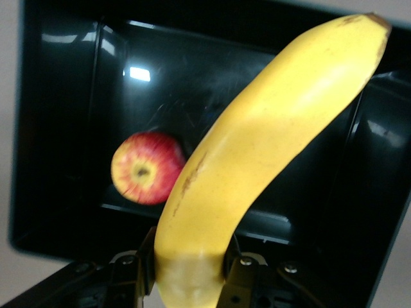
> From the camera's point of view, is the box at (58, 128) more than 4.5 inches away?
Yes.
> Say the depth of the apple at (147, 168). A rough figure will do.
9 inches.
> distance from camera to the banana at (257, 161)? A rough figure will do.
4 inches.
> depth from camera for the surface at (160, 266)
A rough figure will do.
5 inches.
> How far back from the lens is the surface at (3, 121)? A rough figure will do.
12 inches.
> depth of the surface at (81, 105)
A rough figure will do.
11 inches.
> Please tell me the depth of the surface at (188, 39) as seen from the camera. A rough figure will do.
11 inches.
